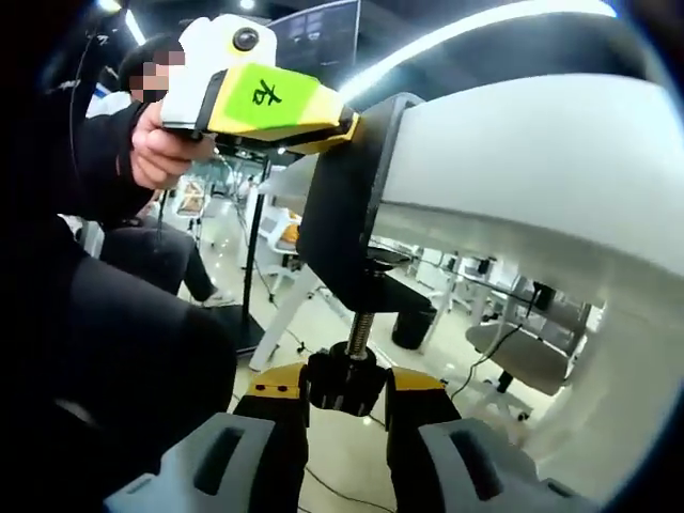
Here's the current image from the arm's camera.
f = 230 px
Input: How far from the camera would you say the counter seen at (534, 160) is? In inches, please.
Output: 0.8 inches.
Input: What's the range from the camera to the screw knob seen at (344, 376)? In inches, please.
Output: 3.3 inches.
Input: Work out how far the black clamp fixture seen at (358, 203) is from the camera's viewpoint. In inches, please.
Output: 2.1 inches.
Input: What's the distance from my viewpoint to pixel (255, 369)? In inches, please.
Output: 32.4 inches.
